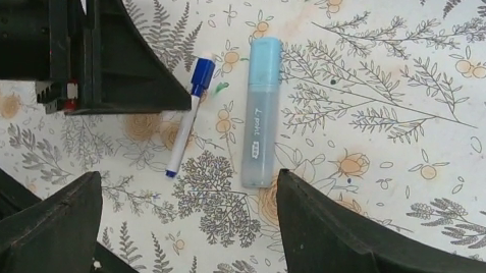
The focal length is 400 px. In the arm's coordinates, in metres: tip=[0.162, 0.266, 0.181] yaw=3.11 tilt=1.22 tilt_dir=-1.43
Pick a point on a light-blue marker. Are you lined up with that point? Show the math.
Light-blue marker: pixel (261, 115)
Where the gripper would land, going straight down: (287, 219)
Error right in the image ~ -0.010 m
Error up in the image ~ 0.076 m
Image right, in the arm's axes = (cos(yaw), sin(yaw)) = (cos(3.11), sin(3.11)) = (-1.000, 0.032)
Image up, in the arm's axes = (-sin(yaw), cos(yaw)) = (-0.032, -1.000)
Move = error right * image right + error up * image up = -0.010 * (-1.000, 0.032) + 0.076 * (-0.032, -1.000) = (0.008, -0.076) m
New position = tip + move = (0.162, 0.266) + (0.008, -0.076) = (0.170, 0.190) m
Distance to move = sqrt(0.008**2 + (-0.076)**2) = 0.076 m
Lined up (within 0.02 m)? 0.076 >= 0.02, so no
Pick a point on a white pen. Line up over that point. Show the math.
White pen: pixel (205, 67)
Where the gripper would land, going straight down: (287, 219)
Error right in the image ~ -0.057 m
Error up in the image ~ 0.126 m
Image right, in the arm's axes = (cos(yaw), sin(yaw)) = (cos(3.11), sin(3.11)) = (-1.000, 0.032)
Image up, in the arm's axes = (-sin(yaw), cos(yaw)) = (-0.032, -1.000)
Move = error right * image right + error up * image up = -0.057 * (-1.000, 0.032) + 0.126 * (-0.032, -1.000) = (0.053, -0.128) m
New position = tip + move = (0.162, 0.266) + (0.053, -0.128) = (0.215, 0.138) m
Distance to move = sqrt(0.053**2 + (-0.128)**2) = 0.139 m
Lined up to begin with (within 0.02 m)? 0.139 >= 0.02, so no
